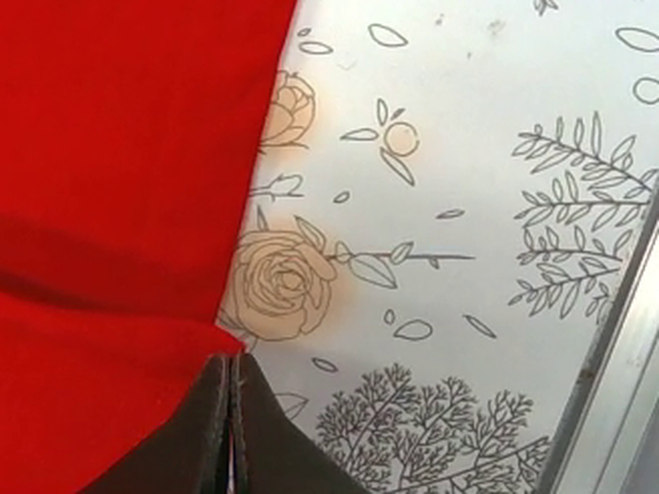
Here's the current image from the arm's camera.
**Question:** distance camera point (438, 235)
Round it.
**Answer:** 0.19 m

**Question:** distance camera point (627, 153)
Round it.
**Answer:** 0.19 m

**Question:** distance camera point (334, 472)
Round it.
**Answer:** 0.09 m

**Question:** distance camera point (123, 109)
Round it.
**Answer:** 0.18 m

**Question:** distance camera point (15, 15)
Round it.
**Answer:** 0.18 m

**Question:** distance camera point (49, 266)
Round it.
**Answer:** 0.18 m

